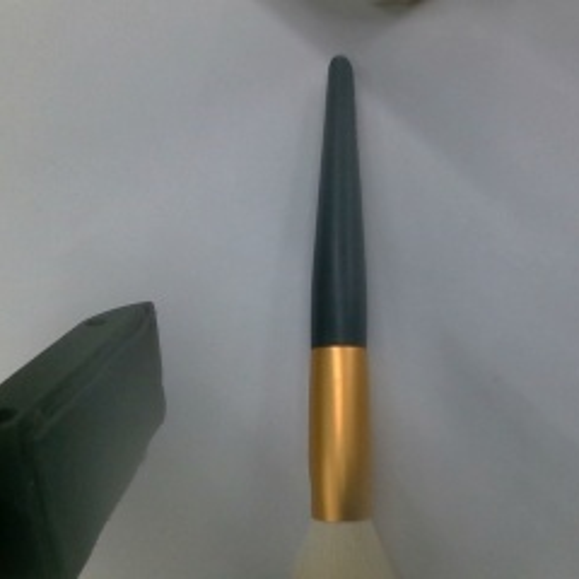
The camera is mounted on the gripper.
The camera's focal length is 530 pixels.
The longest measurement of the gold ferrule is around 1.8 inches.
